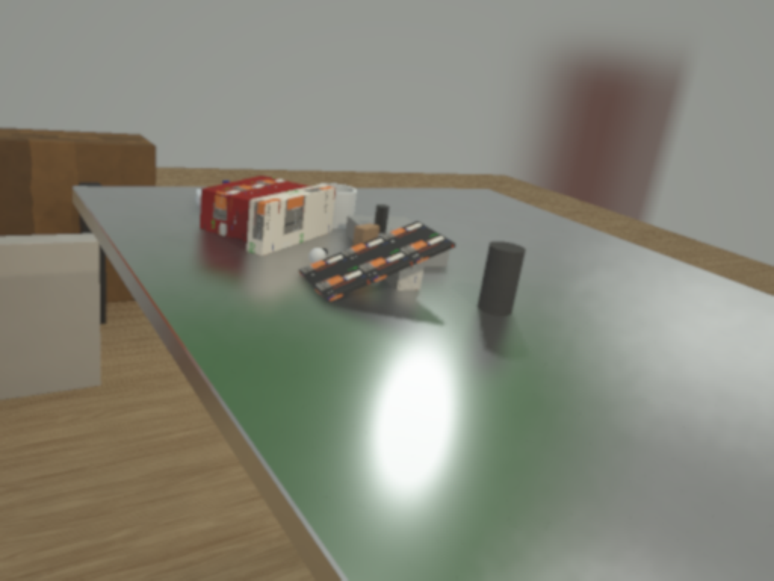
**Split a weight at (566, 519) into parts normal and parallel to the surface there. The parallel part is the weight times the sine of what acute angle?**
approximately 0 deg

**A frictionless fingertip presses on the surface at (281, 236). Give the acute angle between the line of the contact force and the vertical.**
approximately 90 deg

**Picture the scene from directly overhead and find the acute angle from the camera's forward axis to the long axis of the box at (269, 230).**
approximately 24 deg

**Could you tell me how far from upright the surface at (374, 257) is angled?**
approximately 68 deg

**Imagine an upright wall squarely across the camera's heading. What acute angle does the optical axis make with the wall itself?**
approximately 70 deg

